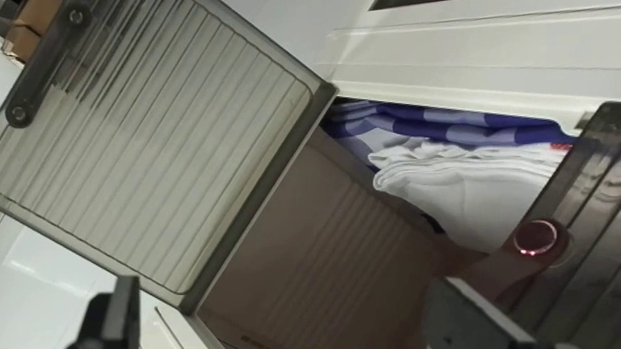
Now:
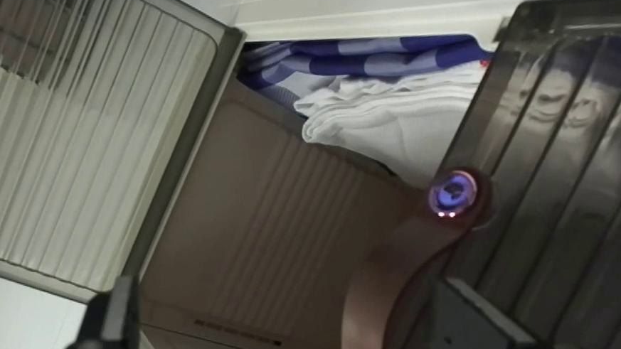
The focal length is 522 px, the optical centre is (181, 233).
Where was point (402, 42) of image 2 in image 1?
[486, 118]
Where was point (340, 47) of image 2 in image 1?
[425, 114]
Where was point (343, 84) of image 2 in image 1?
[424, 145]
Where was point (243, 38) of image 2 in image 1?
[336, 92]
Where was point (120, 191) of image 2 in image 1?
[208, 205]
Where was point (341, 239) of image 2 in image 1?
[377, 279]
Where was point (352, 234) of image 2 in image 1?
[387, 276]
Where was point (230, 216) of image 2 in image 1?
[287, 243]
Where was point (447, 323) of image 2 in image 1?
on the gripper
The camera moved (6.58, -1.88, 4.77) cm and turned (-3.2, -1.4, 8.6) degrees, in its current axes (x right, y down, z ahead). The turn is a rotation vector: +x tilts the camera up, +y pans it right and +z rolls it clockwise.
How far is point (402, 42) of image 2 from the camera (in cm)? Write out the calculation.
Same point in image 1: (486, 118)
Lens distortion: small
With the camera's turn undone = (486, 118) rotated by (3.2, 1.4, -8.6) degrees = (485, 38)
Parallax in x = 485 - 402 = 83 px
Pixels from centre = 485 - 181 = 304 px
Depth = (focal length * move right - pixels from centre * move ahead) / parallax = (522 * 6.58 - 304 * 4.77) / 83 = (3434.76 - 1450.08) / 83 = 1984.68 / 83 = 23.9 cm
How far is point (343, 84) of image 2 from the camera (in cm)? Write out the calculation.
Same point in image 1: (424, 145)
Lens distortion: small
With the camera's turn undone = (424, 145) rotated by (3.2, 1.4, -8.6) degrees = (424, 76)
Parallax in x = 424 - 343 = 81 px
Pixels from centre = 424 - 181 = 243 px
Depth = (focal length * move right - pixels from centre * move ahead) / parallax = (522 * 6.58 - 243 * 4.77) / 81 = (3434.76 - 1159.11) / 81 = 2275.65 / 81 = 28.1 cm
